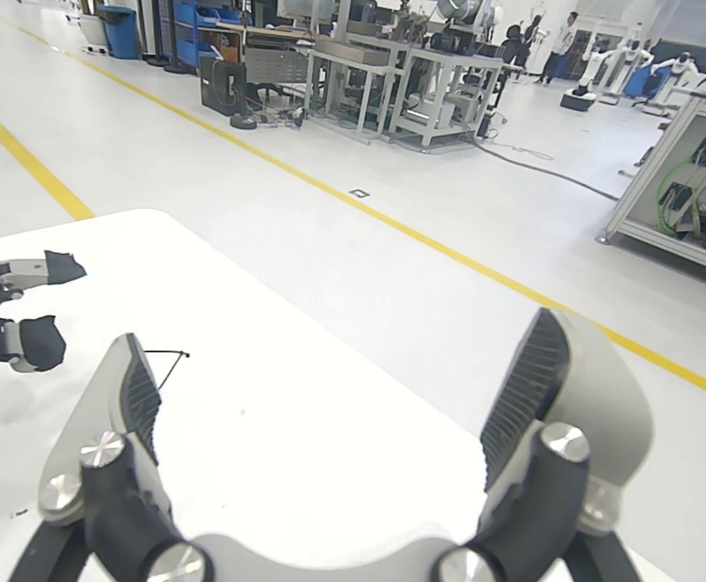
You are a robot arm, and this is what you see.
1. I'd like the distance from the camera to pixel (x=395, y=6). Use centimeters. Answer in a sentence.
In this image, the depth of pixel (x=395, y=6) is roughly 428.1 cm.
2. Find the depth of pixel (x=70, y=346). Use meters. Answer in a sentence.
The estimated depth of pixel (x=70, y=346) from the camera is 0.452 m.
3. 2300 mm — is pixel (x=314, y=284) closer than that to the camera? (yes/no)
Yes.
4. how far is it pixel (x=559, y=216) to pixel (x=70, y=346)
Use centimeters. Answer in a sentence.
The actual distance between pixel (x=559, y=216) and pixel (x=70, y=346) is close to 337.2 cm.
